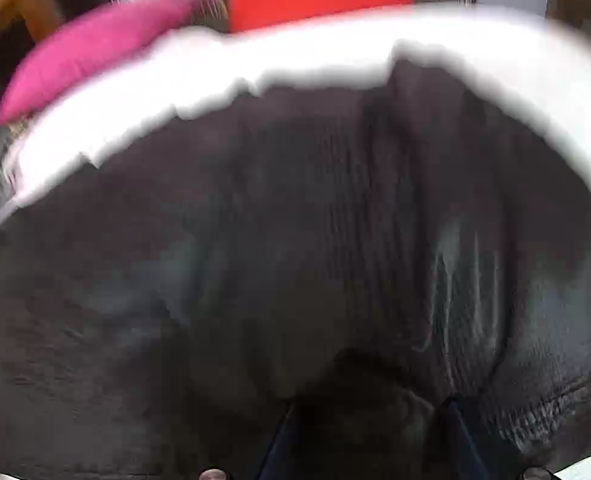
| camera-to-spot at pixel [271, 352] distance (metres) | 0.120 |
| closer one (the spot at pixel [505, 350], the spot at pixel [202, 376]) | spot at pixel [505, 350] |
| the spot at pixel [497, 0] camera distance (metres) | 0.700 |
| deeper of the spot at pixel [518, 40] and the spot at pixel [180, 251] | spot at pixel [518, 40] |
| the spot at pixel [434, 135] distance to camera (metres) | 0.161 |
